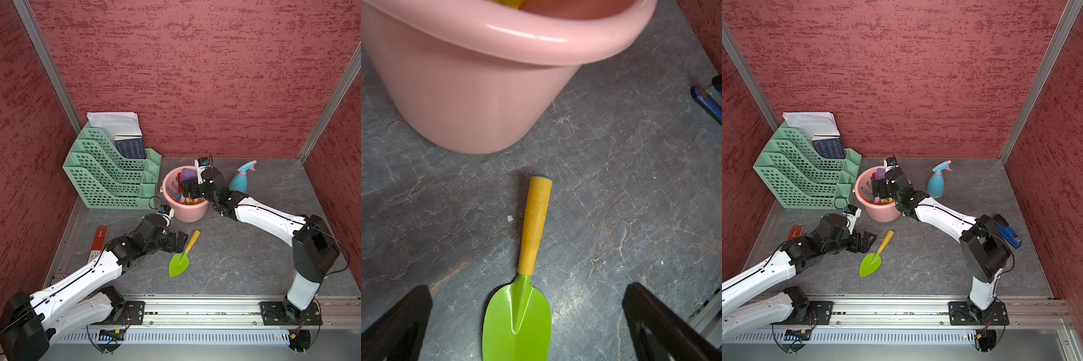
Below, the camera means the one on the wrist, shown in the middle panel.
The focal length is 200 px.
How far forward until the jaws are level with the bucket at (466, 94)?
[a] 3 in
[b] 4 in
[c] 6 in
[a] 3 in

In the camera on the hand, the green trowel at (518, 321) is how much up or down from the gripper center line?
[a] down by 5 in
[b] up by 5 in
[a] down by 5 in

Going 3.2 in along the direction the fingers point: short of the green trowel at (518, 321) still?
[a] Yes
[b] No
[b] No

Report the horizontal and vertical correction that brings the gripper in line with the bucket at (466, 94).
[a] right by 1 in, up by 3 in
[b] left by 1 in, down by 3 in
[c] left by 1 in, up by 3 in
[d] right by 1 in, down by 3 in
[c] left by 1 in, up by 3 in

